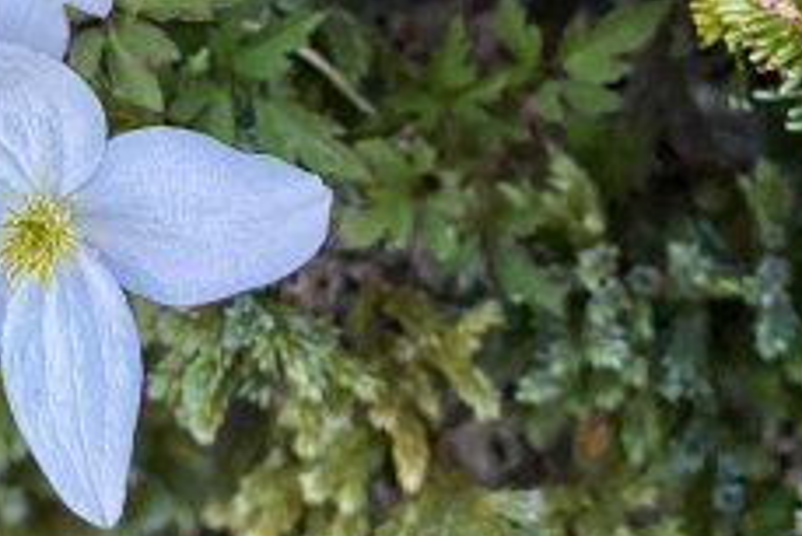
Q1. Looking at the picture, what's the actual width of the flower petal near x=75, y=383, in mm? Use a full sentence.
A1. A grasp on the flower petal near x=75, y=383 requires a jaw opening of about 15 millimeters.

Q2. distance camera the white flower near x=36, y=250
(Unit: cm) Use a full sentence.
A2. The range from the camera to the white flower near x=36, y=250 is 28.9 centimeters.

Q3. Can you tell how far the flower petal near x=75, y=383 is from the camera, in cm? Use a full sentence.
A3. The distance between the lens and the flower petal near x=75, y=383 is 28.4 centimeters.

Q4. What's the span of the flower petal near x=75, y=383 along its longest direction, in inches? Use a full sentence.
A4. Lengthwise, the flower petal near x=75, y=383 comes in at around 1.1 inches.

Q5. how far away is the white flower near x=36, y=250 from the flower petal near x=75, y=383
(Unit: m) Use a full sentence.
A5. The straight-line distance between the flower petal near x=75, y=383 and the white flower near x=36, y=250 is 0.015 meters.

